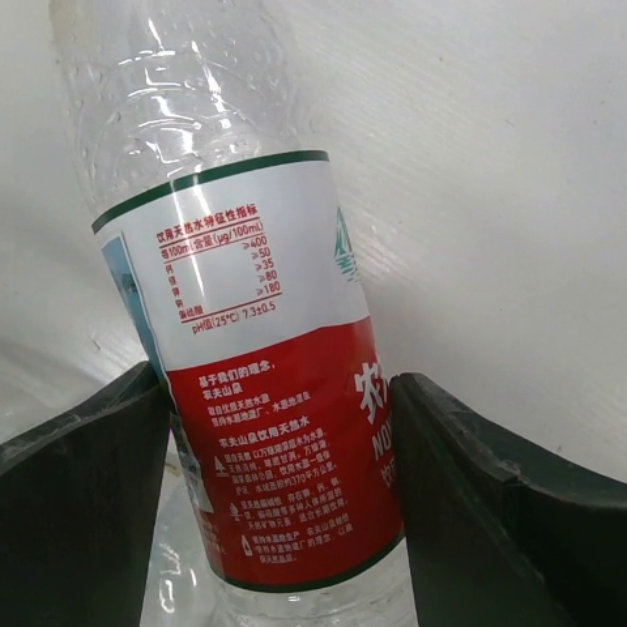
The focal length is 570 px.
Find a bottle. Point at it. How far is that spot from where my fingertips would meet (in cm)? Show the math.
Where the fingertips would meet: at (281, 380), depth ≈ 14.9 cm
Bottle: at (220, 229), depth ≈ 11.3 cm
Ahead = object depth − fingertip depth = 11.3 − 14.9 = -3.6 cm
Right of the fingertips ≈ -1.2 cm
Down from the fingertips ≈ -3.5 cm
Distance = √(ahead² + right² + down²) = √((-3.6)² + (-1.2)² + (-3.5)²) = 5.2 cm
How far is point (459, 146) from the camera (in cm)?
24.3
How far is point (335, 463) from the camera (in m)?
0.12
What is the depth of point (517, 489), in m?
0.07
